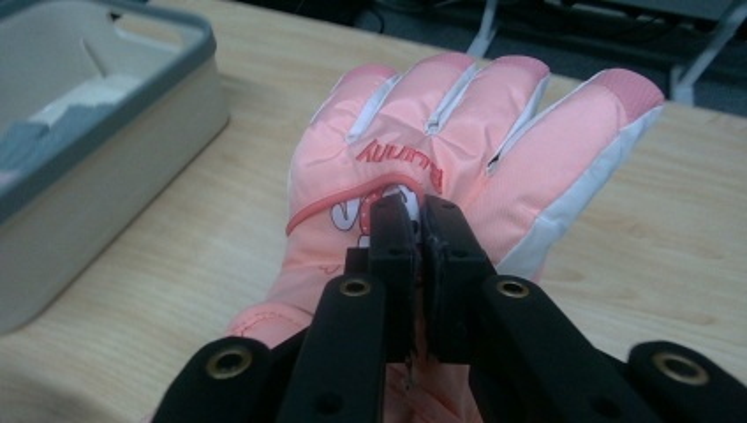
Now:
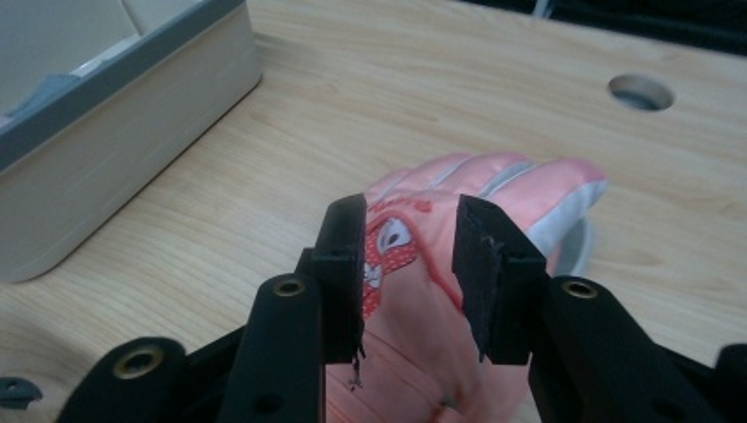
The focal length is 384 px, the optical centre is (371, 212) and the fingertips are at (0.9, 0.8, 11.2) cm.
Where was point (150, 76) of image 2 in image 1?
[128, 131]
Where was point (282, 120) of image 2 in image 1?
[251, 160]
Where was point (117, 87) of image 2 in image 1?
[99, 145]
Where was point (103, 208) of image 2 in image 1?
[83, 256]
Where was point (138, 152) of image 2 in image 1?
[116, 200]
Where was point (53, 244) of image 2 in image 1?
[37, 294]
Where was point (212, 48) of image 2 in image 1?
[184, 100]
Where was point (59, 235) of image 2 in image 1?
[42, 286]
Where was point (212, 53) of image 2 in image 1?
[184, 104]
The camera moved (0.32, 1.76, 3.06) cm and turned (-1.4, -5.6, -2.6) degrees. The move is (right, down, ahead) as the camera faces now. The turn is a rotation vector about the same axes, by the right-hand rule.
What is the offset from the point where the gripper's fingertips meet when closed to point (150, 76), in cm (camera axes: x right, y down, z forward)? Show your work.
In image 1: (128, 131)
Lens distortion: small
Without the rotation = (128, 131) rotated by (1.4, 5.6, 2.6) degrees = (180, 116)
Parallax in y = 116 - 76 = 40 px
Pixels from centre = 116 - 212 = -96 px
Depth = (focal length · move down - pixels from centre · move ahead) / parallax = (384 · 1.76 - (-96) · 3.06) / 40 = (675.84 - (-293.76)) / 40 = 969.6 / 40 = 24.2 cm
Right of the camera ≈ -14.1 cm
Down from the camera ≈ -8.7 cm
From the fingertips = (right, down, depth) - fingertips = (-14.1, -8.7, 24.2) - (0.9, 0.8, 11.2) = (-15.0, -9.5, 13.0) cm
Between the fingers? no
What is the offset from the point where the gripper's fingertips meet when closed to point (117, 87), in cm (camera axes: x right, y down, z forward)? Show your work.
In image 1: (99, 145)
Lens distortion: small
Without the rotation = (99, 145) rotated by (1.4, 5.6, 2.6) degrees = (154, 129)
Parallax in y = 129 - 87 = 42 px
Pixels from centre = 129 - 212 = -83 px
Depth = (focal length · move down - pixels from centre · move ahead) / parallax = (384 · 1.76 - (-83) · 3.06) / 42 = (675.84 - (-253.98)) / 42 = 929.82 / 42 = 22.1 cm
Right of the camera ≈ -14.8 cm
Down from the camera ≈ -7.3 cm
From the fingertips = (right, down, depth) - fingertips = (-14.8, -7.3, 22.1) - (0.9, 0.8, 11.2) = (-15.7, -8.1, 10.9) cm
Between the fingers? no
